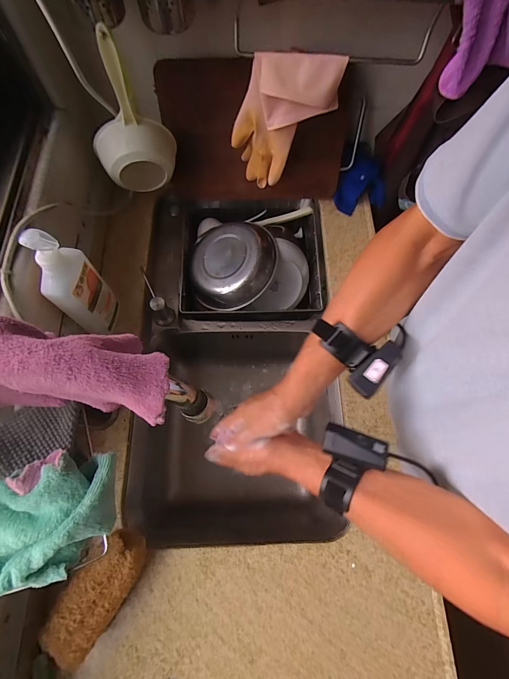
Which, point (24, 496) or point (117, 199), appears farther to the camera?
point (117, 199)

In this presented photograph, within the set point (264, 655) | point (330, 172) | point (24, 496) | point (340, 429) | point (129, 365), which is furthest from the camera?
point (330, 172)

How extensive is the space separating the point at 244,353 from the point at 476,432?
553mm

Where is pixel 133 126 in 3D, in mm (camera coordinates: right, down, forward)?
(-207, -365, 545)

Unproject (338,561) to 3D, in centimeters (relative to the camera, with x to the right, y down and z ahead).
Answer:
(13.0, 34.4, 49.6)

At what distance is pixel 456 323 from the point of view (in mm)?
298

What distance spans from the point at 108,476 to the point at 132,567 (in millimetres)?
227

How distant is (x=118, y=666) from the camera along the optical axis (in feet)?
1.447

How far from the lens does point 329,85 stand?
466mm

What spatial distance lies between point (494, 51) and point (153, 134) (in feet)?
1.711

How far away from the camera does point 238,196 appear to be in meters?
0.740

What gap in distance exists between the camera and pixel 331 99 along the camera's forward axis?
0.486 metres

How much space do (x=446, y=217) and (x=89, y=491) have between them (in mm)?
405

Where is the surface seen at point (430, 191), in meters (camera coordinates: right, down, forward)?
(0.155, -0.130, 0.280)

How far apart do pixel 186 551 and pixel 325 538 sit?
0.224 m

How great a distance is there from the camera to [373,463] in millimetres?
344

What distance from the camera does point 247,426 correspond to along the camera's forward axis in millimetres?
400

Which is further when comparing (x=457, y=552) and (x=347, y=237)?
(x=347, y=237)

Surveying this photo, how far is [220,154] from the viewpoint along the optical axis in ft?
2.215

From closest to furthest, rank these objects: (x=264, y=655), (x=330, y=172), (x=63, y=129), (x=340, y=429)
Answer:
1. (x=340, y=429)
2. (x=264, y=655)
3. (x=63, y=129)
4. (x=330, y=172)

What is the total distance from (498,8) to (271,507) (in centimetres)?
84.2

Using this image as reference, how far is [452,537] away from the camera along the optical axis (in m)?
0.291

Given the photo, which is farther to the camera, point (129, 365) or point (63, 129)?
point (63, 129)
